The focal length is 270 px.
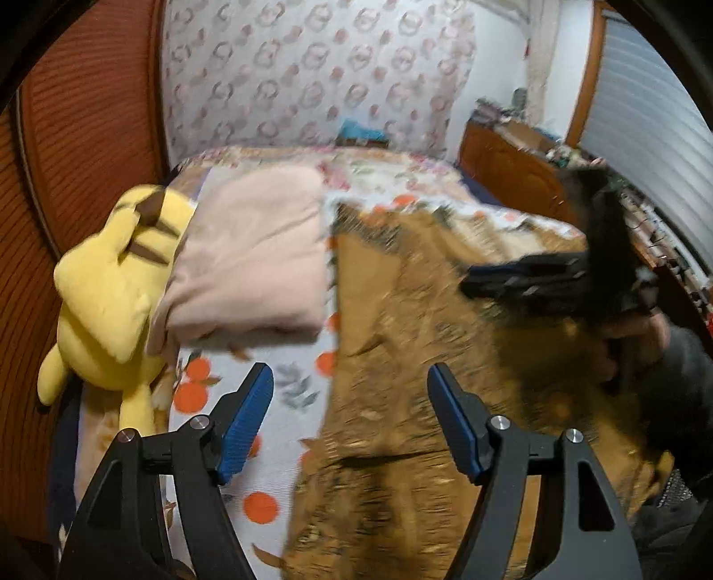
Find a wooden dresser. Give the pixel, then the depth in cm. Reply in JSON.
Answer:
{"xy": [508, 165], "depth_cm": 148.6}

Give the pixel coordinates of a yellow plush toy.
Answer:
[107,286]

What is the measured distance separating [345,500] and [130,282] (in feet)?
1.270

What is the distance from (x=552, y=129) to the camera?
131.1cm

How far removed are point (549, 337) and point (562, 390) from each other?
0.056 meters

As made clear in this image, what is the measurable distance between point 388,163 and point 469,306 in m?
1.158

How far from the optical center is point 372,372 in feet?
0.571

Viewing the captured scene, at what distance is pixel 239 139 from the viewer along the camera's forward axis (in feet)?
5.383

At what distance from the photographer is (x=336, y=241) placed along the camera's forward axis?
0.254 meters

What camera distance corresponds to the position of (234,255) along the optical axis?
7.93 inches

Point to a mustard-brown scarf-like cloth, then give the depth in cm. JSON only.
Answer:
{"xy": [401, 357], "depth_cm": 18.4}

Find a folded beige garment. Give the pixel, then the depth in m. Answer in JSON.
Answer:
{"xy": [250, 254], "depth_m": 0.201}

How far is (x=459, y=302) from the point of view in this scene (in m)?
0.231

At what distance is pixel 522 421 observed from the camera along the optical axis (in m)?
0.161

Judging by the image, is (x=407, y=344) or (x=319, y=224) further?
(x=319, y=224)

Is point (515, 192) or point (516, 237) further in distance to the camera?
point (515, 192)

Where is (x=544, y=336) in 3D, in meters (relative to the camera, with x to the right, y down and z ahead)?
(0.190, 0.035, 0.217)

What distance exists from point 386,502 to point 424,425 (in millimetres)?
54

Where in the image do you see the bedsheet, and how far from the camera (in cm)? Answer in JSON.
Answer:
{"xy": [290, 388], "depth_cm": 17.0}

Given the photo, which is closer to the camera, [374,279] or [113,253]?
[374,279]

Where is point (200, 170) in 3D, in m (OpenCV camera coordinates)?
(-0.596, -0.520, 0.900)

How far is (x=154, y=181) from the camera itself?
0.844 metres
